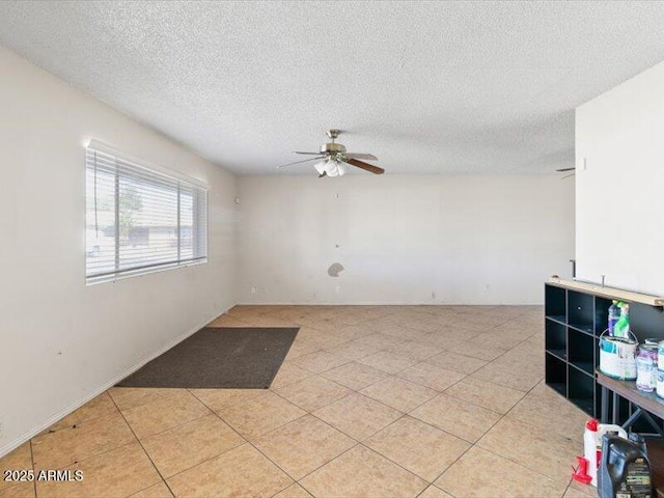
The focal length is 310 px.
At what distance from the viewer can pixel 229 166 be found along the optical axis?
543cm

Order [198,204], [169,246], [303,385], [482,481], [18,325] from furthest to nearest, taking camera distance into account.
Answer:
[198,204]
[169,246]
[303,385]
[18,325]
[482,481]

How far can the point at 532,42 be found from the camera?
6.19 feet

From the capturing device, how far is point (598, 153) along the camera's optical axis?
2.50m

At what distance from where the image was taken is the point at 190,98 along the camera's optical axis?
266 centimetres

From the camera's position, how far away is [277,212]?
6348mm

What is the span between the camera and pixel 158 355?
361cm

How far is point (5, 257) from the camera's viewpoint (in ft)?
6.54

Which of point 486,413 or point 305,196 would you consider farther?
point 305,196

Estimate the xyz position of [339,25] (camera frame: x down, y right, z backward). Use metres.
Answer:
(-1.27, 0.04, -1.75)

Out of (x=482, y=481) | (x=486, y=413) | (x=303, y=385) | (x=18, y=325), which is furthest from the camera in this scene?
(x=303, y=385)

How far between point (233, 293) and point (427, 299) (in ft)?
12.9

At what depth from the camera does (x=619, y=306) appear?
6.79 feet

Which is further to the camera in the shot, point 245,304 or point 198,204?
point 245,304

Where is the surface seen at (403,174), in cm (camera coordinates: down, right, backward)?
(-151, 144, -627)

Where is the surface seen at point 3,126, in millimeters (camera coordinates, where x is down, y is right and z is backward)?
(-786, -2099, -1975)

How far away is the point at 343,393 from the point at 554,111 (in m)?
3.29

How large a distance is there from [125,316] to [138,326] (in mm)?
251

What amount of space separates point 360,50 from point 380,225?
451 cm

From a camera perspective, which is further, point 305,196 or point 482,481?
point 305,196

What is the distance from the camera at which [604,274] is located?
8.07 ft

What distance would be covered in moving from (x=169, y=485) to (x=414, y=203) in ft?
18.8

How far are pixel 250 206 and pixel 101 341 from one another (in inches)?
156
